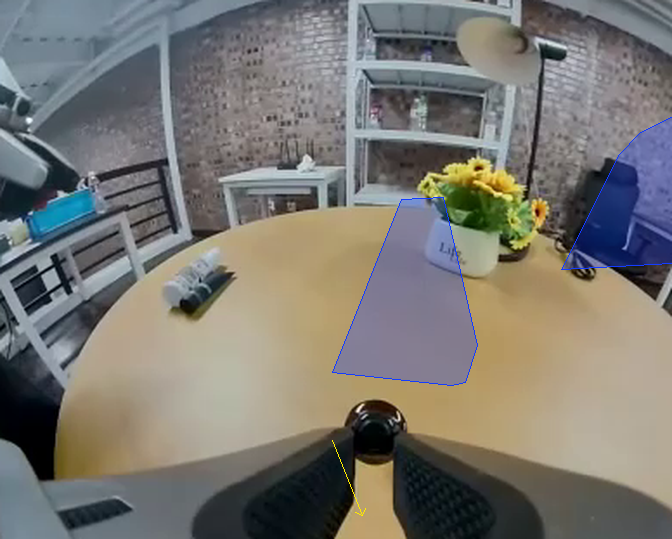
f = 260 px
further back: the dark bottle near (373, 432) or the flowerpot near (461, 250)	flowerpot
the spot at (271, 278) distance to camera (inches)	17
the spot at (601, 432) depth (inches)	5
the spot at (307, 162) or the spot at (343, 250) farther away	spot at (307, 162)
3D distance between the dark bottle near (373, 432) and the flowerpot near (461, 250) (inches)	14
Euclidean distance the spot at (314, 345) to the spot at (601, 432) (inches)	12
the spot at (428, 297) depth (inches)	14
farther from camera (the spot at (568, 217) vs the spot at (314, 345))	spot at (568, 217)
